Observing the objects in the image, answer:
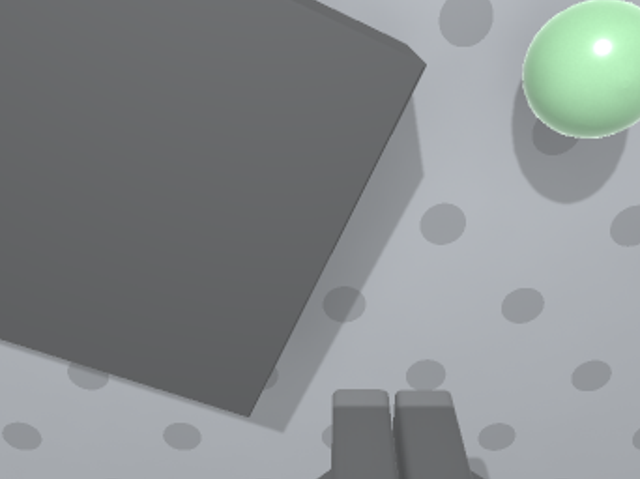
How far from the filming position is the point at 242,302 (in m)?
0.171

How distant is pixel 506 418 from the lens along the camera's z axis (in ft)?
0.817

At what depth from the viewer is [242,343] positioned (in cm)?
17.8

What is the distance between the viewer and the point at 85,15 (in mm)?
134

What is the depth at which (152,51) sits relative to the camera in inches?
5.41

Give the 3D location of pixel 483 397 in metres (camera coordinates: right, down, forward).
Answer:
(0.073, 0.071, 0.244)

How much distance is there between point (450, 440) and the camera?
8.7cm

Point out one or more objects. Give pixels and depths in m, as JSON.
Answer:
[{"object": "box", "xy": [101, 130], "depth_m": 0.147}, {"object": "ball", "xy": [596, 68], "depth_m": 0.142}]

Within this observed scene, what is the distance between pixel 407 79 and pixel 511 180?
0.077 m

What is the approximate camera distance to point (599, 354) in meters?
0.232

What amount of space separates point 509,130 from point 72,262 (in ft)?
0.489

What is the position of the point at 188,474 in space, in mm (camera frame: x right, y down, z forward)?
(-63, 113, 267)

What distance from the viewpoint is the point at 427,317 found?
0.225 m
